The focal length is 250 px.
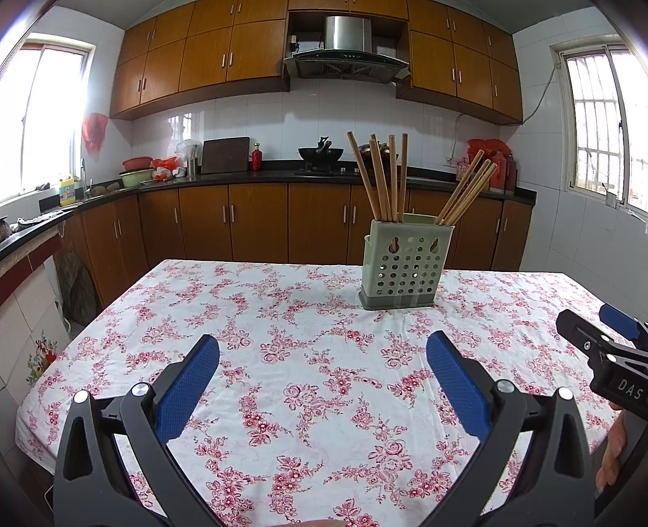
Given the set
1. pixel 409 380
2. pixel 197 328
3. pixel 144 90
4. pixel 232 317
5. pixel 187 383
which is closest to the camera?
pixel 187 383

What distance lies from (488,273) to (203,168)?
207.9 cm

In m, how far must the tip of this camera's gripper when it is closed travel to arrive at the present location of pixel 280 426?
0.136

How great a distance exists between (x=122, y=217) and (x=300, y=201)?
123.1cm

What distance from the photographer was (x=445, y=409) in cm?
20.5

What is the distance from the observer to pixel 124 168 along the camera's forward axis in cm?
168.4

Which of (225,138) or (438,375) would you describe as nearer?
(438,375)

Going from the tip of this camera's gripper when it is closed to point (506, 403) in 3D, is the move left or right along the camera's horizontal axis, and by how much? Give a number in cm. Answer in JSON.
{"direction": "right", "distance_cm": 5.8}

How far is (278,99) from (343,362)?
6.793 feet

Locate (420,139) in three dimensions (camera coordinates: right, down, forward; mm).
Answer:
(825, -1059, 1830)

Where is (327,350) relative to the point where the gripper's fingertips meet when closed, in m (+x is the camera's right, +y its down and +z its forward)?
(0.005, 0.073, 0.168)

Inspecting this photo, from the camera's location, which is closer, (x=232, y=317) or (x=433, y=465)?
(x=433, y=465)

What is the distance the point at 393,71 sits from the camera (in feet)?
4.444

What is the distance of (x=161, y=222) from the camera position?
1.489m

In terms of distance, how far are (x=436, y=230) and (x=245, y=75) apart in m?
1.726

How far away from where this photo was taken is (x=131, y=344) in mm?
255

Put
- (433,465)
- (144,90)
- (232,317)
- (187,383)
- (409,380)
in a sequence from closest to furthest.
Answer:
1. (187,383)
2. (433,465)
3. (409,380)
4. (232,317)
5. (144,90)

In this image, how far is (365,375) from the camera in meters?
0.259

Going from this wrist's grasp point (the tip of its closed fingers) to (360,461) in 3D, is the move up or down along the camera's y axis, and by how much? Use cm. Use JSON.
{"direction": "down", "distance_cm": 13.2}

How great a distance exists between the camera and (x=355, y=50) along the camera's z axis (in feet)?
4.238

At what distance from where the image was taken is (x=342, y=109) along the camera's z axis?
174.4 centimetres

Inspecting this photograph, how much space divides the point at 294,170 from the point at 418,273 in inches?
63.87

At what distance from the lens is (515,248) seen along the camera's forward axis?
1606 mm

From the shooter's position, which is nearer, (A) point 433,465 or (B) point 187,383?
(B) point 187,383

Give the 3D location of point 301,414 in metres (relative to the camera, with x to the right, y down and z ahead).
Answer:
(-0.021, 0.144, 0.207)

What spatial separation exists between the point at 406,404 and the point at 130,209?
1.905 m

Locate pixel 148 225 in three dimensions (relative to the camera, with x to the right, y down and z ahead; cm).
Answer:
(-127.5, -28.1, 148.9)
